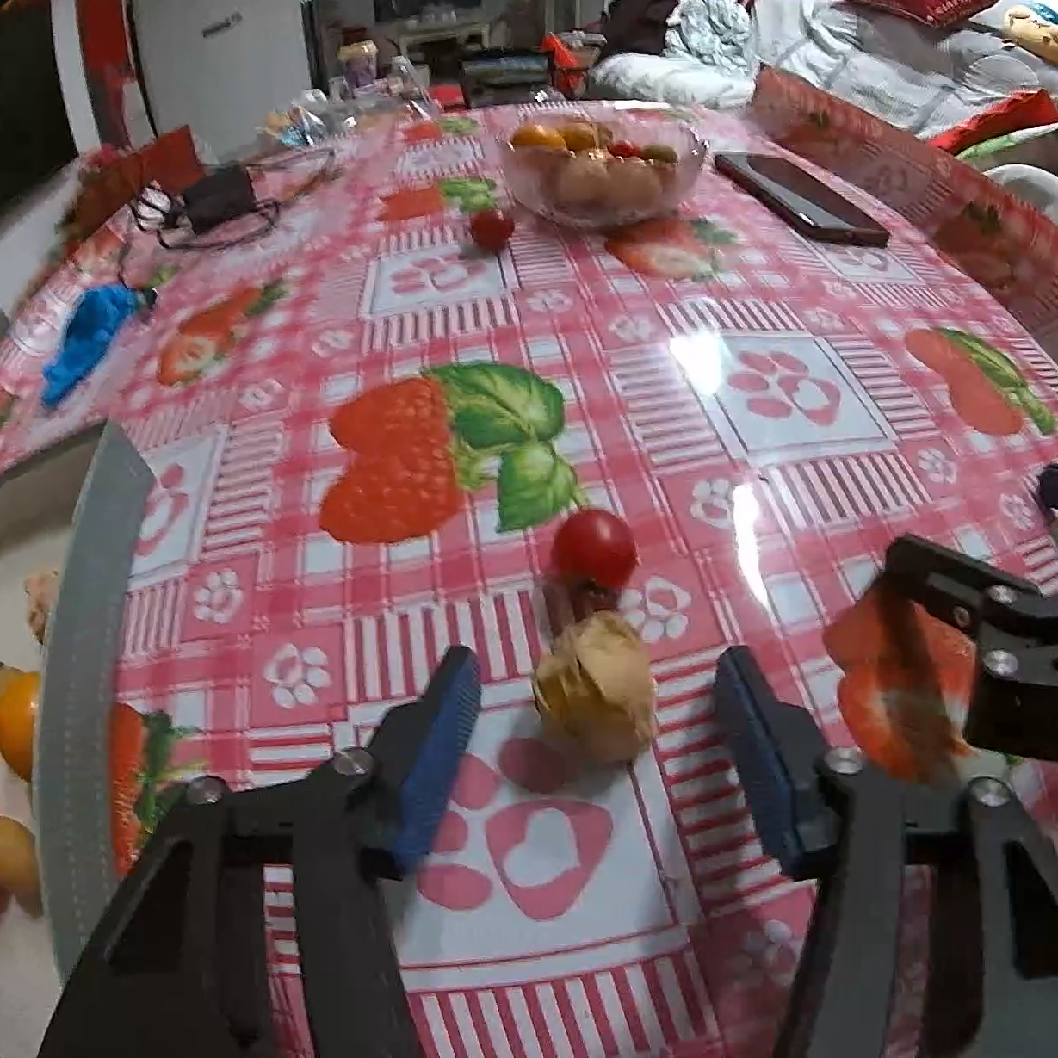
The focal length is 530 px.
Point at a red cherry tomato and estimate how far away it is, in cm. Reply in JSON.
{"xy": [592, 547], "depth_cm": 12.3}
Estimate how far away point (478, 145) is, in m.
0.377
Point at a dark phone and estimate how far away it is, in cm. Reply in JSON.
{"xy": [783, 185], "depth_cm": 31.2}
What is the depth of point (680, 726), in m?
0.117
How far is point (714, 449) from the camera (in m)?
0.167
